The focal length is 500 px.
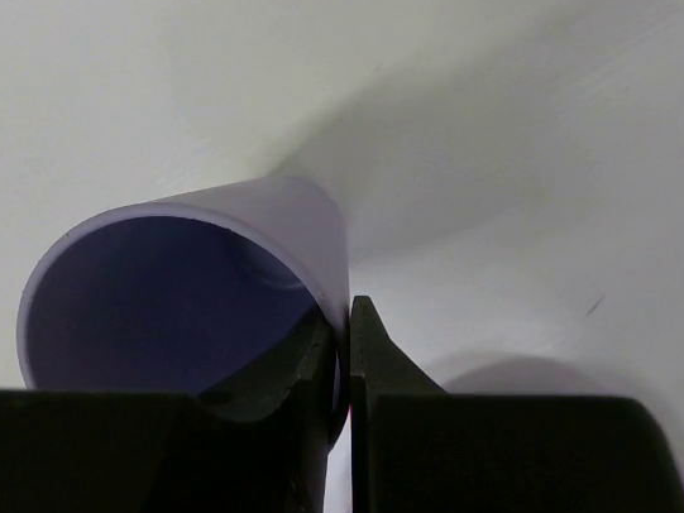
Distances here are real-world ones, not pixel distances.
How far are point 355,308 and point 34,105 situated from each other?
0.224 meters

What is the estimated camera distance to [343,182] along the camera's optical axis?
0.845 ft

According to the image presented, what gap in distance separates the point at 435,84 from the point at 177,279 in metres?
0.156

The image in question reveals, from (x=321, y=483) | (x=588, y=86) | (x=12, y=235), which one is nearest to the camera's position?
(x=321, y=483)

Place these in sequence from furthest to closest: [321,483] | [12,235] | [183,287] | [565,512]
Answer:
1. [12,235]
2. [183,287]
3. [321,483]
4. [565,512]

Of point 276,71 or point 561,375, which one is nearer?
point 276,71

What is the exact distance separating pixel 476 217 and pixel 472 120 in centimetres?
5.0

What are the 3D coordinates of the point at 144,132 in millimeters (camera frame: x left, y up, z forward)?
(101, 64, 257)

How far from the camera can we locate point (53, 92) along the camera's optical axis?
10.05 inches

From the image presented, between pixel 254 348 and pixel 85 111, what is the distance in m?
0.157

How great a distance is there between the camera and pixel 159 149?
25.8 cm

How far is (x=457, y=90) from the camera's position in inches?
9.70

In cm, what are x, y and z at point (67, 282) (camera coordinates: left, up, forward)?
(7.2, -0.7, 13.2)

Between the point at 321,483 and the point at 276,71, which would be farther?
the point at 276,71

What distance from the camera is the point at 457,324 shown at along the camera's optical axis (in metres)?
0.269

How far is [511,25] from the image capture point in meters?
0.240

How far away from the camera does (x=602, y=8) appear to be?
236 mm

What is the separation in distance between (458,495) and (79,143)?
28.0cm

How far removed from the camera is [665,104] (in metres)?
0.243

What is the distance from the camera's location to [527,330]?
0.268 m

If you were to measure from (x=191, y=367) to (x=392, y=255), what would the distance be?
0.125m

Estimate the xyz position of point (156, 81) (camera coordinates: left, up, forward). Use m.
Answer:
(0.094, 0.089, 0.252)

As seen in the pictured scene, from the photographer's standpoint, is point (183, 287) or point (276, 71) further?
point (276, 71)
